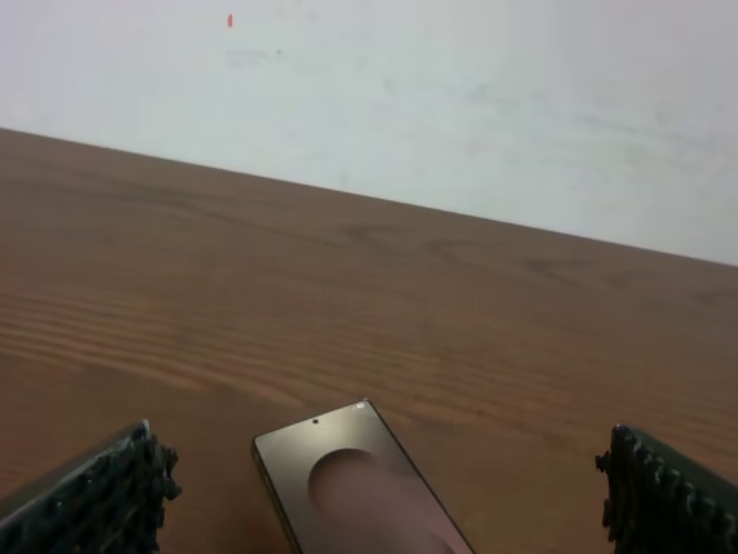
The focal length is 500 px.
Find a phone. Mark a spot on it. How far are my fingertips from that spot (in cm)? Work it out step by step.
Where the fingertips would meet: at (394, 454), depth ≈ 9.5 cm
Phone: at (352, 494), depth ≈ 26.2 cm
Forward = object depth − fingertip depth = 26.2 − 9.5 = 16.7 cm
Right of the fingertips ≈ -2.3 cm
Down from the fingertips ≈ 8.1 cm
Straight-line distance = √(forward² + right² + down²) = √(16.7² + (-2.3)² + 8.1²) = 18.7 cm
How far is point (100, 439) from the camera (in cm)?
27.2
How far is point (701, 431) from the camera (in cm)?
36.6
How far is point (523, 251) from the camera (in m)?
0.57
